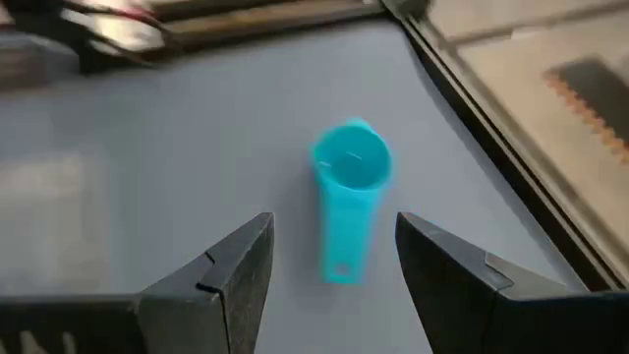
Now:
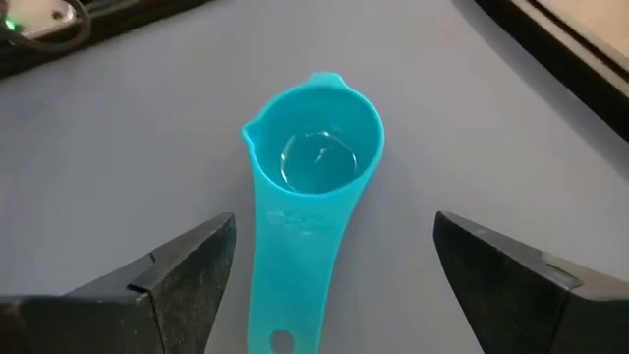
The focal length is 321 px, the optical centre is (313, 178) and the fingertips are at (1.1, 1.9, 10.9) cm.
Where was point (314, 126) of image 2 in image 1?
[349, 150]
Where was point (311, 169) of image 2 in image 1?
[347, 175]
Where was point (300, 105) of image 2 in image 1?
[344, 136]
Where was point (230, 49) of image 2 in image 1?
[278, 84]
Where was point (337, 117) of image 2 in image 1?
[362, 146]
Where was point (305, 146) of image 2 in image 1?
[343, 161]
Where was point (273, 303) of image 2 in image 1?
[340, 248]
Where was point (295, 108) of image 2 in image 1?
[341, 138]
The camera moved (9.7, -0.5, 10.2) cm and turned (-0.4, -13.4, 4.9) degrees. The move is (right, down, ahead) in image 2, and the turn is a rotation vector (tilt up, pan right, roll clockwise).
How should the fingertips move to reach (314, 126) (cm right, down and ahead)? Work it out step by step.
Match in image 1: (349, 150)
Lens distortion: small
Without the rotation = (349, 150) rotated by (0.4, 13.4, -4.9) degrees = (426, 140)
Shift in x = 426 - 314 = 112 px
Pixels from centre = 426 - 313 = 113 px
Depth = (focal length × move right - pixels from centre × move ahead) / shift = (321 × 9.7 - 113 × 10.2) / 112 = (3113.7 - 1152.6) / 112 = 1961.1 / 112 = 17.5 cm
Right of the camera = (x - centre x) × depth / focal length = (314 - 313) × 17.5 / 321 = 0.1 cm
Down from the camera = (y - centre y) × depth / focal length = (126 - 178) × 17.5 / 321 = -2.8 cm
From the fingertips = (right, down, depth) - fingertips = (0.1, -2.8, 17.5) - (1.1, 1.9, 10.9) = (-1.0, -4.7, 6.6) cm
Between the fingers? no
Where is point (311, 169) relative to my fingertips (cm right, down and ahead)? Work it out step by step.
Match in image 1: (347, 175)
Lens distortion: small
Without the rotation = (347, 175) rotated by (0.4, 13.4, -4.9) degrees = (426, 166)
Shift in x = 426 - 311 = 115 px
Pixels from centre = 426 - 313 = 113 px
Depth = (focal length × move right - pixels from centre × move ahead) / shift = (321 × 9.7 - 113 × 10.2) / 115 = (3113.7 - 1152.6) / 115 = 1961.1 / 115 = 17.1 cm
Right of the camera = (x - centre x) × depth / focal length = (311 - 313) × 17.1 / 321 = -0.1 cm
Down from the camera = (y - centre y) × depth / focal length = (169 - 178) × 17.1 / 321 = -0.5 cm
From the fingertips = (right, down, depth) - fingertips = (-0.1, -0.5, 17.1) - (1.1, 1.9, 10.9) = (-1.2, -2.4, 6.2) cm
Between the fingers? no
